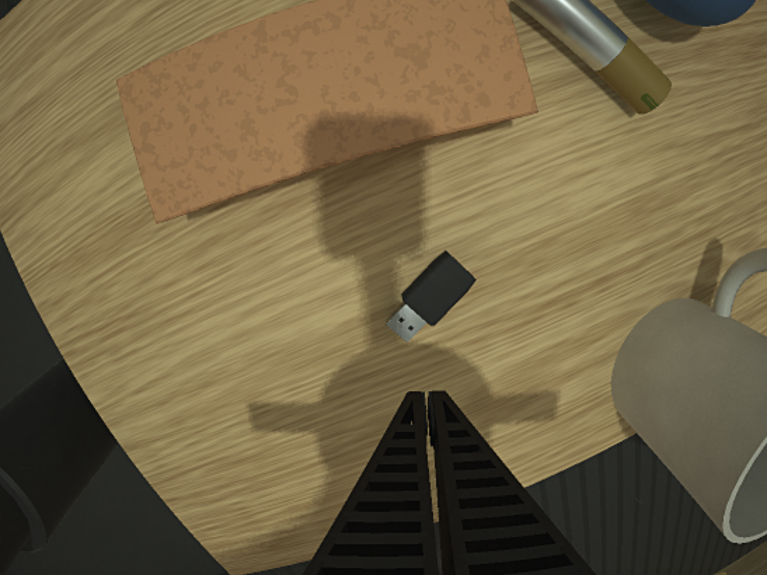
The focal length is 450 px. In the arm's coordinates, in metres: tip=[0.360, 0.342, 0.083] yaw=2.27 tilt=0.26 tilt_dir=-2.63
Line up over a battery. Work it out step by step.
Battery: pixel (593, 38)
Spot straight below the gripper: (410, 337)
Gap right in the picture ≈ 0.068 m
Gap up in the picture ≈ 0.122 m
Picture right, in the arm's axes = (cos(yaw), sin(yaw)) = (cos(2.27), sin(2.27)) = (-0.644, 0.765)
Picture up, in the arm's axes = (-sin(yaw), cos(yaw)) = (-0.765, -0.644)
Move = gap right × picture right + gap up × picture up = 0.068 × (-0.644, 0.765) + 0.122 × (-0.765, -0.644) = (-0.137, -0.027) m
Goal = tip + move = (0.360, 0.342) + (-0.137, -0.027) = (0.223, 0.315) m
Distance to move = √((-0.137)² + (-0.027)²) = 0.140 m
Already lined up (within 0.02 m)? 0.140 ≥ 0.02, so no
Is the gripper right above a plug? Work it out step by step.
Plug: pixel (431, 296)
Spot straight below the gripper: (410, 337)
Gap right in the picture ≈ 0.007 m
Gap up in the picture ≈ 0.021 m
Picture right, in the arm's axes = (cos(yaw), sin(yaw)) = (cos(2.27), sin(2.27)) = (-0.644, 0.765)
Picture up, in the arm's axes = (-sin(yaw), cos(yaw)) = (-0.765, -0.644)
Move = gap right × picture right + gap up × picture up = 0.007 × (-0.644, 0.765) + 0.021 × (-0.765, -0.644) = (-0.021, -0.008) m
Goal = tip + move = (0.360, 0.342) + (-0.021, -0.008) = (0.339, 0.334) m
Distance to move = √((-0.021)² + (-0.008)²) = 0.022 m
Lined up (within 0.02 m)? 0.022 ≥ 0.02, so no
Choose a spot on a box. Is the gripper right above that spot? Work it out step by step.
Box: pixel (324, 86)
Spot straight below the gripper: (410, 337)
Gap right in the picture ≈ -0.029 m
Gap up in the picture ≈ 0.098 m
Picture right, in the arm's axes = (cos(yaw), sin(yaw)) = (cos(2.27), sin(2.27)) = (-0.644, 0.765)
Picture up, in the arm's axes = (-sin(yaw), cos(yaw)) = (-0.765, -0.644)
Move = gap right × picture right + gap up × picture up = -0.029 × (-0.644, 0.765) + 0.098 × (-0.765, -0.644) = (-0.056, -0.085) m
Goal = tip + move = (0.360, 0.342) + (-0.056, -0.085) = (0.304, 0.257) m
Distance to move = √((-0.056)² + (-0.085)²) = 0.102 m
Lined up (within 0.02 m)? 0.102 ≥ 0.02, so no
